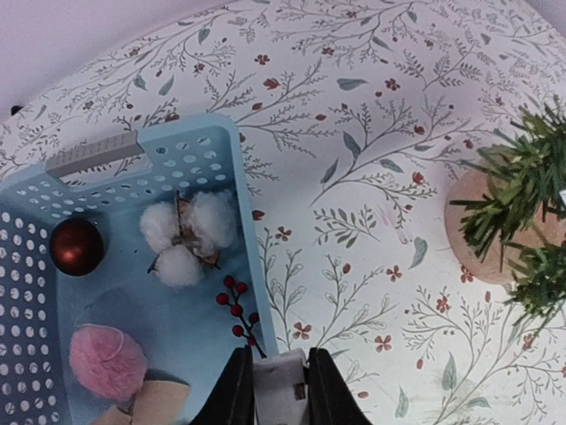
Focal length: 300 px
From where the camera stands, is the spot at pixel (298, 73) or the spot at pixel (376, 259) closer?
The spot at pixel (376, 259)
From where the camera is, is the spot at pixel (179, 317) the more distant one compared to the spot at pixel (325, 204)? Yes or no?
No
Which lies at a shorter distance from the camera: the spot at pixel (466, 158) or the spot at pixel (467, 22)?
The spot at pixel (466, 158)
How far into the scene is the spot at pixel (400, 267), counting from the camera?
Roughly 22.1 cm
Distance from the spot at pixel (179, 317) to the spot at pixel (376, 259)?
Roughly 15.7 cm
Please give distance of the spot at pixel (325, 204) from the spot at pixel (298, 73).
Roughly 14.7 cm
